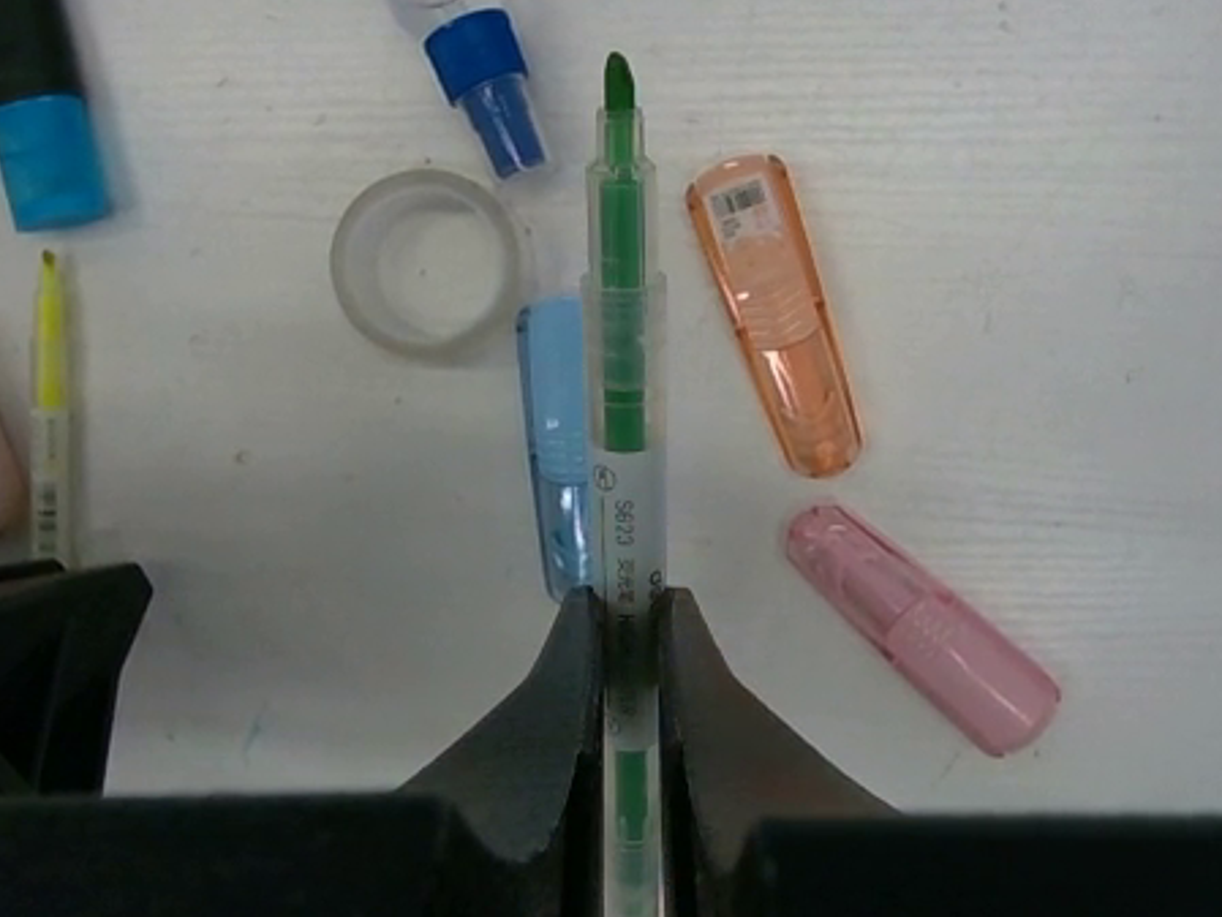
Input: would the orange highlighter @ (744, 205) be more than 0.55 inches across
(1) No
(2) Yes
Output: 2
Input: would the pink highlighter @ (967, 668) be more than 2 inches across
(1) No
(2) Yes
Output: 1
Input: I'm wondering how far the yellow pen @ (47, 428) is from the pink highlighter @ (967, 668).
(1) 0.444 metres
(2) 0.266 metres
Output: 2
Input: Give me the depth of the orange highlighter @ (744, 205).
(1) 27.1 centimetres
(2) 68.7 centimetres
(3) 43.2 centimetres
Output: 1
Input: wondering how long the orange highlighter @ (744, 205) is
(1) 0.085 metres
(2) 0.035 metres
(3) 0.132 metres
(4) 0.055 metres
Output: 1
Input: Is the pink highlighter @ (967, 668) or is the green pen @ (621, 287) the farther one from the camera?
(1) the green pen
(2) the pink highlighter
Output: 2
